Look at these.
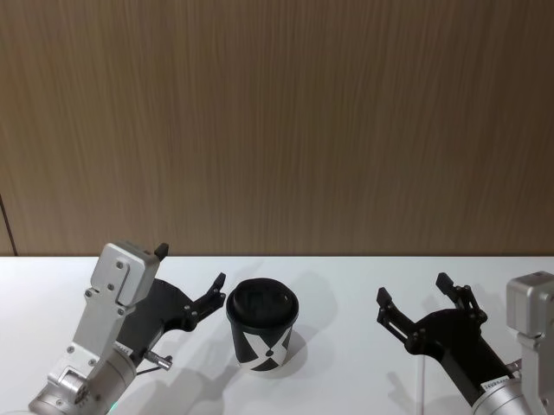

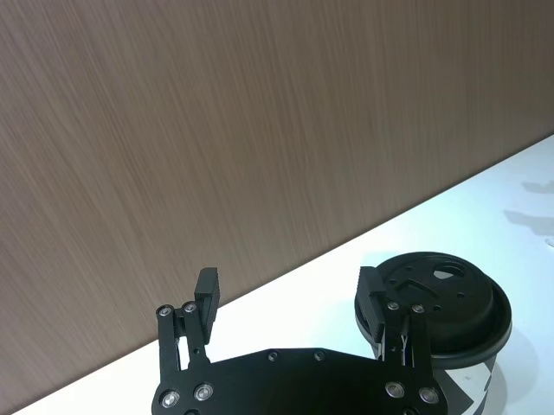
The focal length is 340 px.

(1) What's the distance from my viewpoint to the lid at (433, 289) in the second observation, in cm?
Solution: The distance from the camera to the lid at (433, 289) in the second observation comes out to 20.1 cm.
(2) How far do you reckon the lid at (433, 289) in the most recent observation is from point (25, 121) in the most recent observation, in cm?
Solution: Point (25, 121) in the most recent observation lies at a distance from the lid at (433, 289) in the most recent observation of about 33.4 cm.
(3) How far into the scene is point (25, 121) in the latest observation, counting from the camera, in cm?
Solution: Point (25, 121) in the latest observation has a depth from the camera of 28.0 cm.
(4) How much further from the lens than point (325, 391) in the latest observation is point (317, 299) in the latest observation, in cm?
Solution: The front-to-back separation from point (325, 391) in the latest observation back to point (317, 299) in the latest observation is 27.6 cm.
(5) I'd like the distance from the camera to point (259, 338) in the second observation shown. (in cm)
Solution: The distance between the lens and point (259, 338) in the second observation shown is 35.5 cm.
